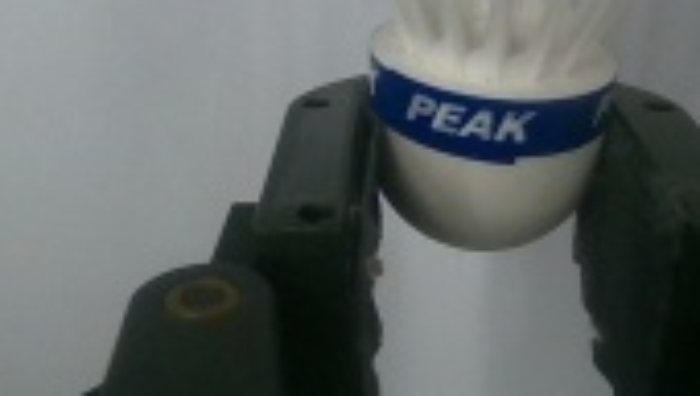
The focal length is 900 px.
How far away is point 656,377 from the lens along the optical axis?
71 mm

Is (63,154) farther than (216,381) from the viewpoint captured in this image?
Yes

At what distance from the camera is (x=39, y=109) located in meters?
0.182

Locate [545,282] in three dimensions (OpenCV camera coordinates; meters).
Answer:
(0.038, 0.016, 0.174)

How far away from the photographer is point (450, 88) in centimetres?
7.1

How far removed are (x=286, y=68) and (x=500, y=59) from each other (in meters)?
0.107

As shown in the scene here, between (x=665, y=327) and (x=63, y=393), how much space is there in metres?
0.151

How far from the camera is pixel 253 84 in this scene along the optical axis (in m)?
0.175

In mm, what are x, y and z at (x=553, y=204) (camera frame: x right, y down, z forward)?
(18, 0, 79)

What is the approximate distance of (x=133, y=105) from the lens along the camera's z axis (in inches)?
7.06

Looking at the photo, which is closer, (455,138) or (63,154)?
(455,138)

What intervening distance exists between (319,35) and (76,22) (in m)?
0.049

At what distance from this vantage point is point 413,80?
73mm

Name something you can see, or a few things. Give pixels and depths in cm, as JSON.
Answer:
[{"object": "white plastic shuttlecock", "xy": [487, 138], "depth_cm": 7.3}]

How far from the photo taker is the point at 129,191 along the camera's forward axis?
18.3 cm

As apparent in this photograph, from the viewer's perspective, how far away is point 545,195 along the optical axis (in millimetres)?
77
